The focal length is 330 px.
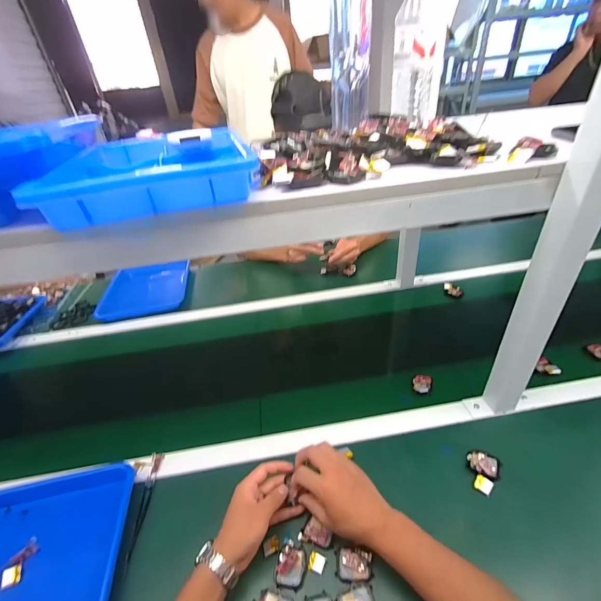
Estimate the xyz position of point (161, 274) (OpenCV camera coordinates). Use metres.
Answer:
(-0.476, -0.087, 1.132)

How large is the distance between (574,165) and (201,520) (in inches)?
28.60

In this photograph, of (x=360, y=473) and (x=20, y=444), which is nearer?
(x=360, y=473)

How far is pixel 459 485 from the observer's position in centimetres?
47.8

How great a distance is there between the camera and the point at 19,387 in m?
1.09

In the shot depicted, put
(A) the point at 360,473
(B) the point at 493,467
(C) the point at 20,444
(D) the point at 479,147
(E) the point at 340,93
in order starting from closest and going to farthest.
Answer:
1. (D) the point at 479,147
2. (A) the point at 360,473
3. (B) the point at 493,467
4. (E) the point at 340,93
5. (C) the point at 20,444

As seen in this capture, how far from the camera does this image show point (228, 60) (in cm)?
123.5

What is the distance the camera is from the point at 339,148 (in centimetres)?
41.0

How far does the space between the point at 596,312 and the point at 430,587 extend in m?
1.42

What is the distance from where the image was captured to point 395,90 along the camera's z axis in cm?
62.0

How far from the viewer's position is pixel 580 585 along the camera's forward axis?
0.37m

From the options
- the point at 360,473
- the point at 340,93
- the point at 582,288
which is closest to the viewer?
the point at 360,473

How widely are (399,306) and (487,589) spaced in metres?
0.73

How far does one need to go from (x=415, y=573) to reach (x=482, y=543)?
0.15 metres

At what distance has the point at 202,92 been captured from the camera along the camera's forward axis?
134.2 centimetres

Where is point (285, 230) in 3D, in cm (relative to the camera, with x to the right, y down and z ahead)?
(-1.8, -8.4, 39.4)

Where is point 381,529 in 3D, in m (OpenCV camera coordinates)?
(0.097, 0.273, 0.380)

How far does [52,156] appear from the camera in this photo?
0.36 m

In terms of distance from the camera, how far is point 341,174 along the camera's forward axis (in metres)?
0.37

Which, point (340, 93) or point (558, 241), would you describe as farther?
point (340, 93)

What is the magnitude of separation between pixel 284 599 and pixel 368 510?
0.15m

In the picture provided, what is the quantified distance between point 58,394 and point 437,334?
4.153 ft

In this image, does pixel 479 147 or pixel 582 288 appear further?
pixel 582 288
